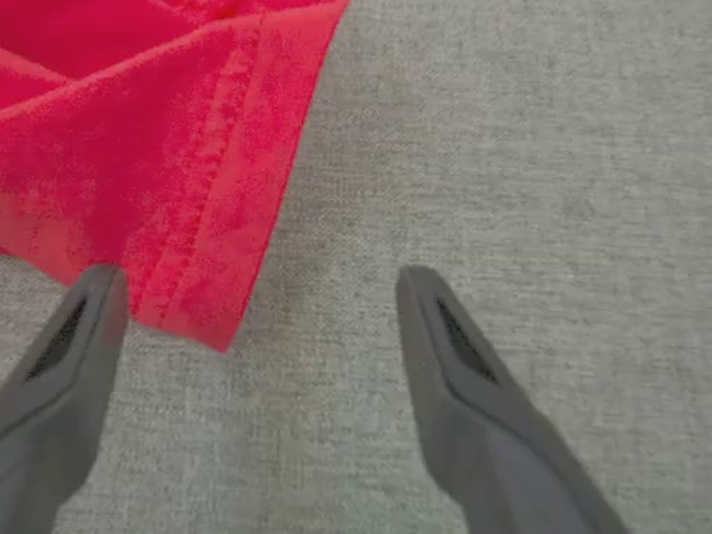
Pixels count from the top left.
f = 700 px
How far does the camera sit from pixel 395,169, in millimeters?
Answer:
159 millimeters.
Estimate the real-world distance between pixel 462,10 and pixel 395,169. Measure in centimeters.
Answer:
5.2 centimeters.
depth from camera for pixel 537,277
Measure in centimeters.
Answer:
15.2 centimeters.
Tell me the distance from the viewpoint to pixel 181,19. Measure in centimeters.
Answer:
14.3 centimeters.
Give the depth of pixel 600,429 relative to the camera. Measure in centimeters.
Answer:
14.1 centimeters.
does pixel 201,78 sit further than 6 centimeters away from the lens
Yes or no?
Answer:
Yes.
